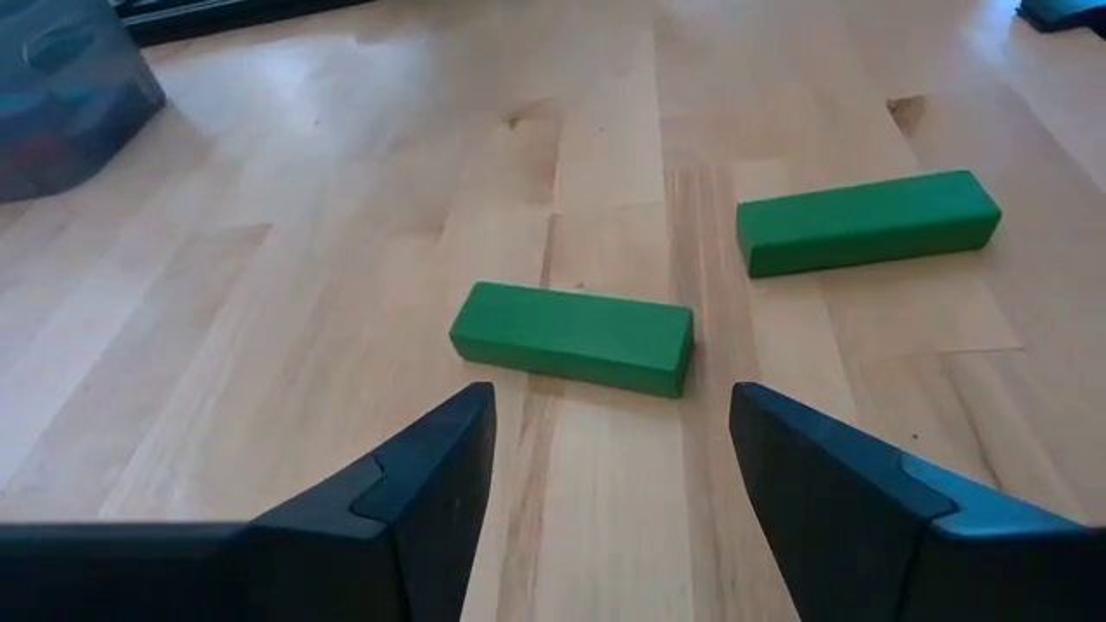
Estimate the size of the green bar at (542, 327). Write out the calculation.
Actual size ≈ 7.6 cm
Opposite edges: (460, 313), (688, 354)
Apparent size = √((688 − 460)² + (354 − 313)²) = 232 px
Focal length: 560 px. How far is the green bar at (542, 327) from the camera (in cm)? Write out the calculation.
Distance = focal length × actual size ÷ apparent size = 560 × 7.6 ÷ 232 = 18.3 cm
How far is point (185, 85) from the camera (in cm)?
42.1
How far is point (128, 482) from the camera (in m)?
0.185
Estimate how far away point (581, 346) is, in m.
0.168
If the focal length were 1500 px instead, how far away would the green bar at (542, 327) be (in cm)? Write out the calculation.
Distance = focal length × actual size ÷ apparent size = 1500 × 7.6 ÷ 232 = 49.1 cm
